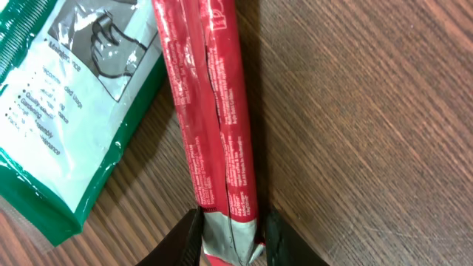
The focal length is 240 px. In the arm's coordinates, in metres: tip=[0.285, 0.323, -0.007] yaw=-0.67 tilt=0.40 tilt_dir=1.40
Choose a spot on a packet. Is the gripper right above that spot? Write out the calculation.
Packet: pixel (197, 28)
Where the gripper would land: (233, 220)
Offset right in the picture ≈ -0.010 m
Offset up in the picture ≈ 0.070 m
Picture right, in the arm's axes = (cos(yaw), sin(yaw)) = (cos(-0.67), sin(-0.67)) = (0.784, -0.621)
Picture up, in the arm's axes = (-sin(yaw), cos(yaw)) = (0.621, 0.784)
Move = offset right × picture right + offset up × picture up = -0.010 × (0.784, -0.621) + 0.070 × (0.621, 0.784) = (0.036, 0.061) m
Goal = tip + move = (0.285, 0.323) + (0.036, 0.061) = (0.321, 0.384) m
Length of the move = √(0.036² + 0.061²) = 0.071 m
Lined up (within 0.02 m)? 0.071 ≥ 0.02, so no
